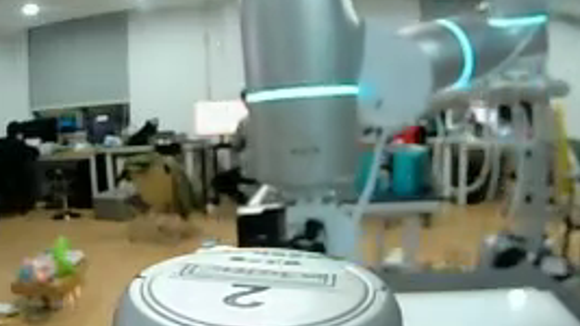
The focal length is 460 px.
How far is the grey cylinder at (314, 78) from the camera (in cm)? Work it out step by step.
Actual size ≈ 9.4 cm
Endpoints: (246, 78), (357, 78)
Size in the image = 357 - 246 = 111 px
Distance = focal length * actual size / size in the image = 460 * 9.4 / 111 = 39.0 cm
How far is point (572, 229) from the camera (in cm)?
224.8
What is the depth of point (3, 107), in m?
5.184
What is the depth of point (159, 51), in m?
5.177
